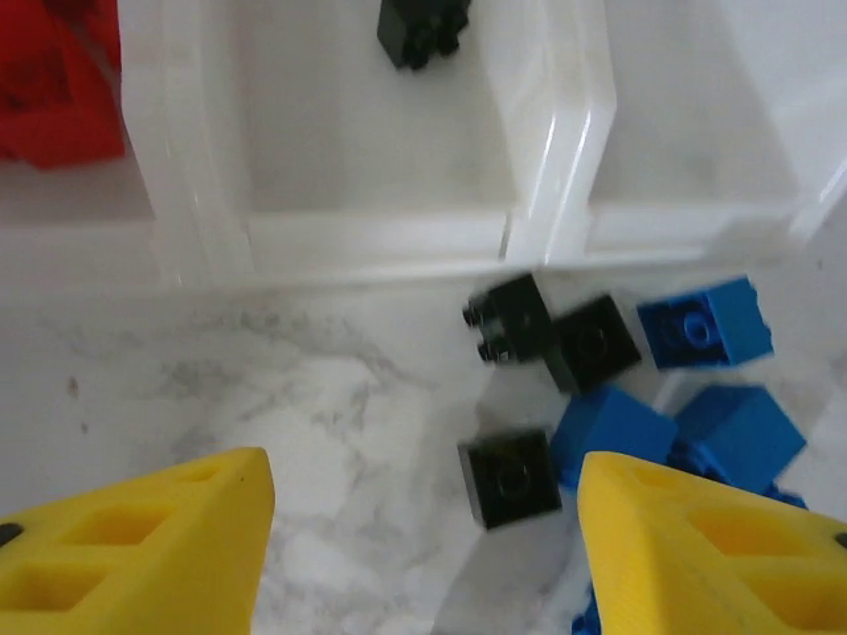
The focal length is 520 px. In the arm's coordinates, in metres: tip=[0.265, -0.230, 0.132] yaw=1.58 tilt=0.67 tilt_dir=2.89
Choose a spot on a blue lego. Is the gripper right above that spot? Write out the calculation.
Blue lego: at (707, 327)
Spot straight below the gripper: (369, 424)
Error right in the picture ≈ 0.126 m
Error up in the picture ≈ 0.039 m
Picture right, in the arm's axes = (cos(yaw), sin(yaw)) = (cos(1.58), sin(1.58)) = (-0.009, 1.000)
Picture up, in the arm's axes = (-sin(yaw), cos(yaw)) = (-1.000, -0.009)
Move = error right × picture right + error up × picture up = 0.126 × (-0.009, 1.000) + 0.039 × (-1.000, -0.009) = (-0.040, 0.126) m
Target = tip + move = (0.265, -0.230) + (-0.040, 0.126) = (0.225, -0.104) m
Length of the move = √((-0.040)² + 0.126²) = 0.132 m
Lined up (within 0.02 m)? 0.132 ≥ 0.02, so no
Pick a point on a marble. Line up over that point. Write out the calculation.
Marble: at (360, 384)
Spot straight below the gripper: (369, 424)
Error right in the picture ≈ -0.005 m
Error up in the picture ≈ 0.017 m
Picture right, in the arm's axes = (cos(yaw), sin(yaw)) = (cos(1.58), sin(1.58)) = (-0.009, 1.000)
Picture up, in the arm's axes = (-sin(yaw), cos(yaw)) = (-1.000, -0.009)
Move = error right × picture right + error up × picture up = -0.005 × (-0.009, 1.000) + 0.017 × (-1.000, -0.009) = (-0.017, -0.005) m
Target = tip + move = (0.265, -0.230) + (-0.017, -0.005) = (0.248, -0.235) m
Length of the move = √((-0.017)² + (-0.005)²) = 0.018 m
Lined up already (within 0.02 m)? 0.018 < 0.02, so yes
